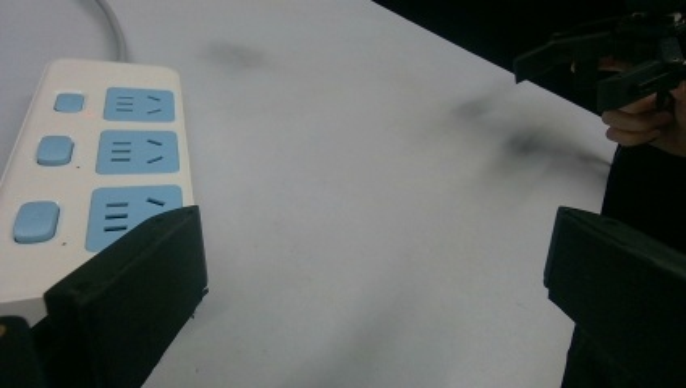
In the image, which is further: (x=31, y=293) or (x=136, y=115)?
(x=136, y=115)

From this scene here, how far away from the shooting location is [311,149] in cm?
25.7

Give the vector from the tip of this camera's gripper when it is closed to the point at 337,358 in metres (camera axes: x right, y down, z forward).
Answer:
(-0.012, 0.065, 0.040)

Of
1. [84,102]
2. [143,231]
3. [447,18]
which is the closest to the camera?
[143,231]

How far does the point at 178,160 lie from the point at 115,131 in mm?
36

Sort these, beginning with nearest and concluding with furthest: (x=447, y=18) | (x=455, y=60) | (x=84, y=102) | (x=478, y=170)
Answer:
(x=84, y=102) < (x=478, y=170) < (x=455, y=60) < (x=447, y=18)

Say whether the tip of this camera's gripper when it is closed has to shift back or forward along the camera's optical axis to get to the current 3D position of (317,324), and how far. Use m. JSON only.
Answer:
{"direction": "forward", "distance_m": 0.049}

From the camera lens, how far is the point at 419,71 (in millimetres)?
436

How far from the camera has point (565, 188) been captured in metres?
0.325

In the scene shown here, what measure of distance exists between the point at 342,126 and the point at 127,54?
0.599 ft

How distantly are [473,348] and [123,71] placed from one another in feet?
0.837

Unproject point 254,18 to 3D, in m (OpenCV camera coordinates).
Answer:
(-0.102, -0.207, 0.413)

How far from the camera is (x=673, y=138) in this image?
0.314 m

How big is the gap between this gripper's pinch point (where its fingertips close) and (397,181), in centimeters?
15.0

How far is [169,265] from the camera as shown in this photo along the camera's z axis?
0.071 meters

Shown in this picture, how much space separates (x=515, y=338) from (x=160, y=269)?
185mm

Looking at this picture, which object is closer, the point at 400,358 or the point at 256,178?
the point at 400,358

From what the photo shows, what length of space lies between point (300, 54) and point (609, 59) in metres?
0.292

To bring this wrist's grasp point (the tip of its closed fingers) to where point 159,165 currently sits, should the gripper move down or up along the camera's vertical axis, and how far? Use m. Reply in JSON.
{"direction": "up", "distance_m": 0.020}

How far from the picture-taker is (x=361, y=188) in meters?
0.242

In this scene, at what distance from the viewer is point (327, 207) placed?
218mm

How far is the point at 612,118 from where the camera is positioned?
12.26 inches

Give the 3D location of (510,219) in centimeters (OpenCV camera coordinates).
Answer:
(12.8, 1.9, 26.4)

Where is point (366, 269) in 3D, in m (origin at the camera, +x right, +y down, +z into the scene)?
(0.014, 0.042, 0.192)

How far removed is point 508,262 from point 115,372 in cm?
22.6

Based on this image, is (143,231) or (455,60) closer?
(143,231)

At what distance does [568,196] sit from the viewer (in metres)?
0.315
